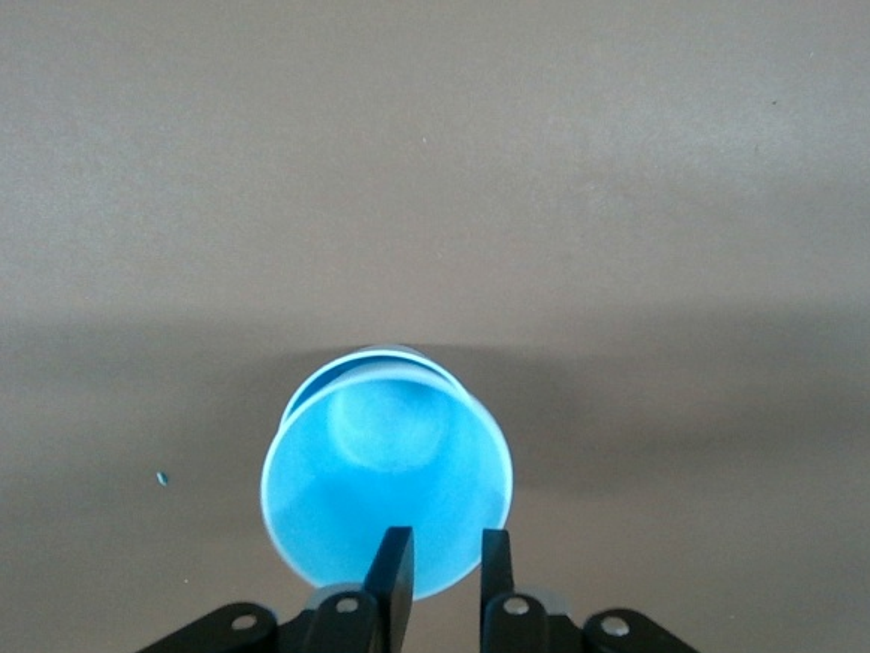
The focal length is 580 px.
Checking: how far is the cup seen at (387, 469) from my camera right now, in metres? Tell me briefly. Around 0.273 m.
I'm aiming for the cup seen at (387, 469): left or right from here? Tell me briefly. The answer is left.
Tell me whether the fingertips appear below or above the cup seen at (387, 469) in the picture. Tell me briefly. In the picture, the fingertips are below the cup seen at (387, 469).
